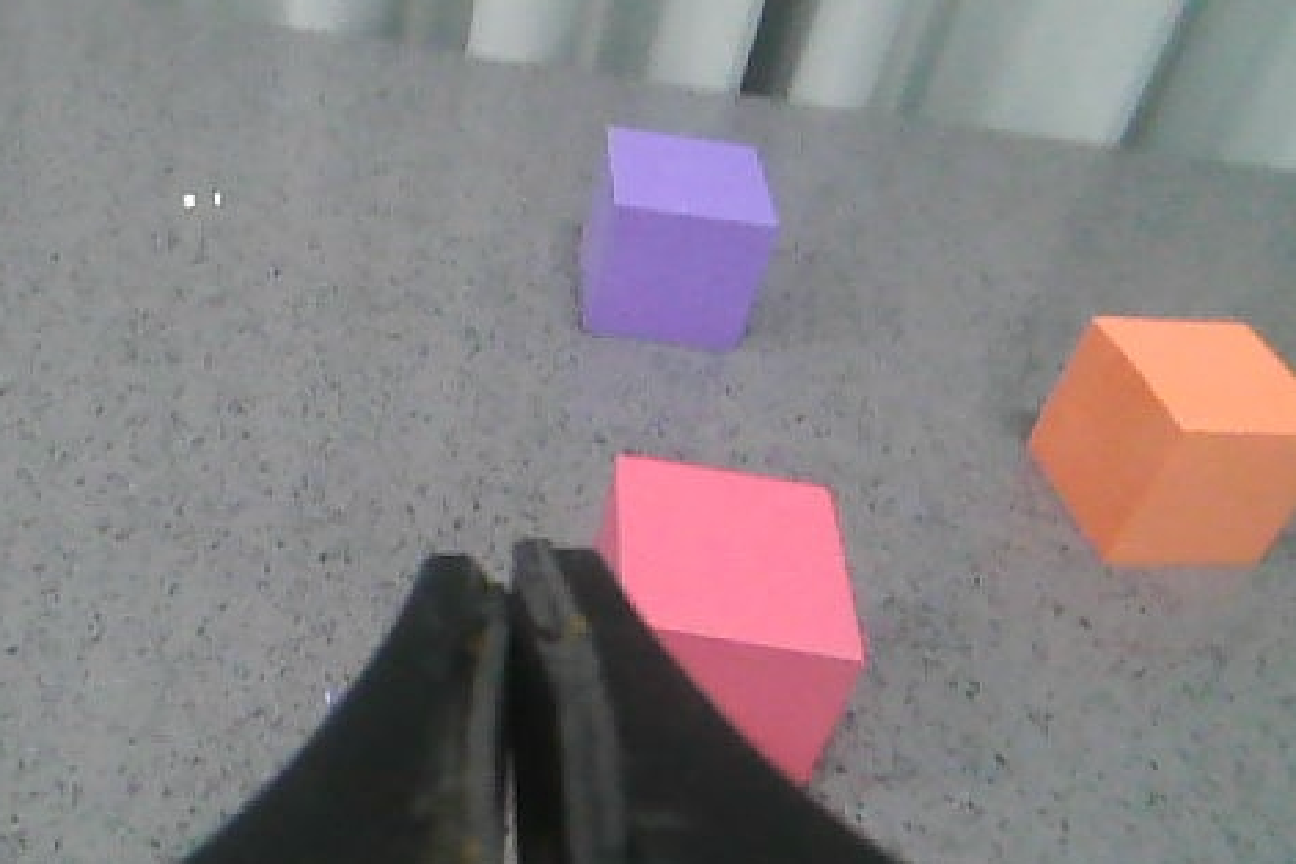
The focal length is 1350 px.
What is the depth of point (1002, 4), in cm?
71.3
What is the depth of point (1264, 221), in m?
0.686
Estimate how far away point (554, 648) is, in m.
0.100
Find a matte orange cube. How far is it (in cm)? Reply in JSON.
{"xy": [1179, 438], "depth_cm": 42.6}
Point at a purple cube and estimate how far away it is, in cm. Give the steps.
Location: (683, 224)
Edge pixels: (665, 340), (693, 138)
Apparent size = √((693 - 665)² + (340 - 138)²) = 204 px
Actual size ≈ 8.0 cm
Distance from the camera = focal length × actual size / apparent size = 1350 × 8.0 / 204 = 52.9 cm
